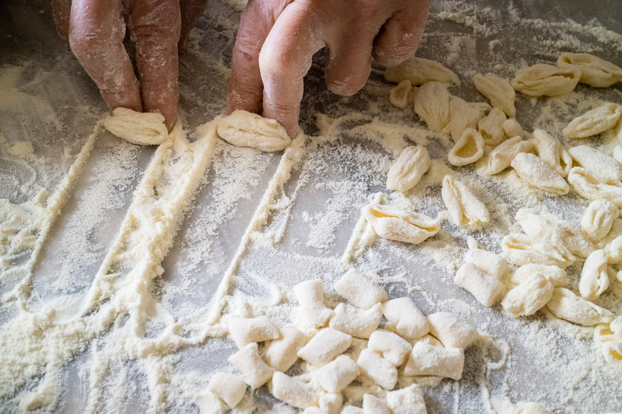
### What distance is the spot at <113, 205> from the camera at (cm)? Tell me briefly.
Maybe 37.1 centimetres.

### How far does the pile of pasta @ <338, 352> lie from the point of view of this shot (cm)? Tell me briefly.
It's 32.5 centimetres away.

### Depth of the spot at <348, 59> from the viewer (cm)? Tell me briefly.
I'd say 39.6 centimetres.

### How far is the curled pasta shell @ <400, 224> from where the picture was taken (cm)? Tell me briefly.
Roughly 36.3 centimetres.

